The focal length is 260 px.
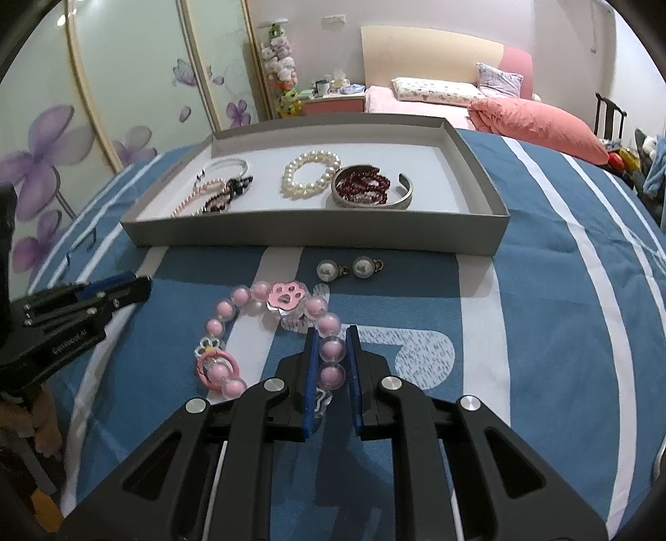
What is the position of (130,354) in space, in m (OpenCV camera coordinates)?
(-0.145, 0.060, 0.134)

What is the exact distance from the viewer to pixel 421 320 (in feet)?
0.438

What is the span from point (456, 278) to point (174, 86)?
4.974 feet

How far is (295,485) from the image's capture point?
0.278 feet

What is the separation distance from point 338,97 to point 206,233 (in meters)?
1.853

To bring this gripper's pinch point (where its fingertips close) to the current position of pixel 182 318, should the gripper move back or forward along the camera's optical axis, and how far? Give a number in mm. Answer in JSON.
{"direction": "forward", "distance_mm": 21}

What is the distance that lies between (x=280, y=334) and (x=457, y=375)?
0.319 ft

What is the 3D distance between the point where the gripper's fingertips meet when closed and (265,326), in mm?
42

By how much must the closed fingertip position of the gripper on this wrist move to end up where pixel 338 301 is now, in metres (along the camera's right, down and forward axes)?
(0.002, -0.018, 0.019)

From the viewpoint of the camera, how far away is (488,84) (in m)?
1.329

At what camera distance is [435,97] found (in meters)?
1.310

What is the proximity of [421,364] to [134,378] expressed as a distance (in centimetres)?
17.9

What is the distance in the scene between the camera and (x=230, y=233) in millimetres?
174

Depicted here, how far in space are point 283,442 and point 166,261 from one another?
0.574 feet

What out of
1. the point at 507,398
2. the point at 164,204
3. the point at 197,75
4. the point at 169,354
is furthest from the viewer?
the point at 197,75

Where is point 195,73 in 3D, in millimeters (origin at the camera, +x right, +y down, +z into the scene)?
(-799, -1144, 998)

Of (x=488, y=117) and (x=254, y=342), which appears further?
(x=488, y=117)

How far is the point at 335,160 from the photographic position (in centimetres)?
24.5

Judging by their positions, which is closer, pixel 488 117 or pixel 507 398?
pixel 507 398

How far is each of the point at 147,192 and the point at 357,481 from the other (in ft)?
1.015

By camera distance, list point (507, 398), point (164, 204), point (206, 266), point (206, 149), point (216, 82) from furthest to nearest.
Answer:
point (216, 82)
point (206, 149)
point (164, 204)
point (206, 266)
point (507, 398)

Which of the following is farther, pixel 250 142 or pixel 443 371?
pixel 250 142

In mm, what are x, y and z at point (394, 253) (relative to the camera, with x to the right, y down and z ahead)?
(40, -11, 165)

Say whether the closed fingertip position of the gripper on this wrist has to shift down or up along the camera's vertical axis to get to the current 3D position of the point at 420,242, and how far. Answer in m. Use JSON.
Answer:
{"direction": "up", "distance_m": 0.054}

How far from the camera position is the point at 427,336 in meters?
0.127

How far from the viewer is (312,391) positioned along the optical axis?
0.246 feet

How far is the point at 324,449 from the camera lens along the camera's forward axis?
0.096 meters
